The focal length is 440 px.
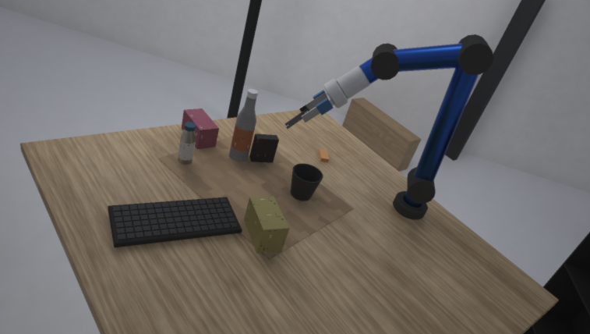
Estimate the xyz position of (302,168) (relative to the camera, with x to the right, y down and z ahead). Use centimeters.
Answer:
(2.3, 0.4, 132.6)

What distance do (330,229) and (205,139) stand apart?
0.481 metres

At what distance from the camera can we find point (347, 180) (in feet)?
4.800

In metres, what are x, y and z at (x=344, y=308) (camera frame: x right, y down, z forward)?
(0.115, 0.326, 1.018)

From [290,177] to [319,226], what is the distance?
223mm

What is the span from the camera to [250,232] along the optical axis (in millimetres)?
1124

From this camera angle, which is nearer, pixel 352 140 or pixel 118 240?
pixel 118 240

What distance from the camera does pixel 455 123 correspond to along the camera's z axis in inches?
47.94

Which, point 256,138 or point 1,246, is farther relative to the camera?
point 1,246

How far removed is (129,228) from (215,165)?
14.68 inches

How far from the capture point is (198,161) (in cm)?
133.1

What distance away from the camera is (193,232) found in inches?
42.06

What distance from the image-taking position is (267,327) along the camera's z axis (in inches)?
36.39

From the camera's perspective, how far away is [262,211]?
1094 mm

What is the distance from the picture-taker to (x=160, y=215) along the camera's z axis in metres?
1.083

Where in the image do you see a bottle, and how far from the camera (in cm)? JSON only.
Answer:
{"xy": [244, 129], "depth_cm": 132.2}

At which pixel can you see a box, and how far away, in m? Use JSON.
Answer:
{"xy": [266, 224], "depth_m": 1.060}

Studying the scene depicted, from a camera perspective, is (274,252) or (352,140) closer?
(274,252)

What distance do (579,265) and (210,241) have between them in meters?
1.614
